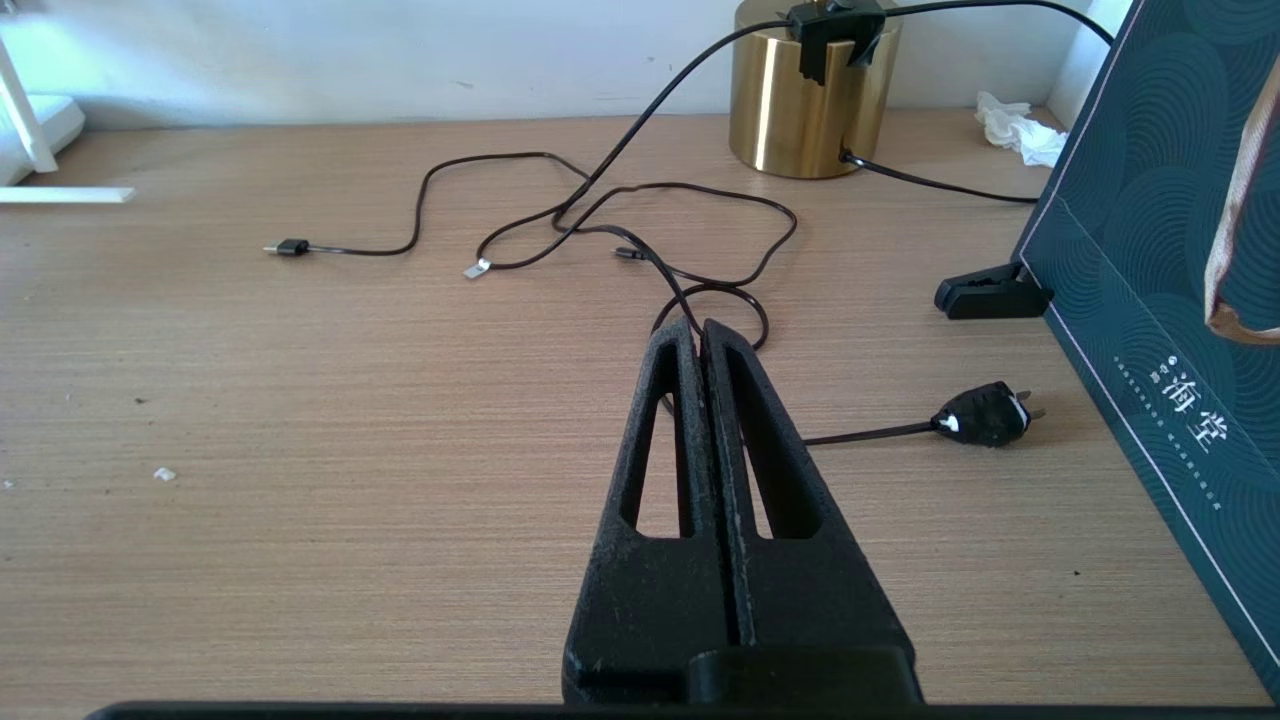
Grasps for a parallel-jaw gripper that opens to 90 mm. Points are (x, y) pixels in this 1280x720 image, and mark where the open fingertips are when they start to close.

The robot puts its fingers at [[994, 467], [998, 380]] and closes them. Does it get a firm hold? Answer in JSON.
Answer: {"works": true}

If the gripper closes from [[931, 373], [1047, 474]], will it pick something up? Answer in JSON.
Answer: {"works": true}

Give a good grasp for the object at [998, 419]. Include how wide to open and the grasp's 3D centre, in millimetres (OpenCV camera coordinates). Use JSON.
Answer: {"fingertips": [[948, 388], [1012, 461]], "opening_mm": 51, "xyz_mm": [177, 32, 340]}

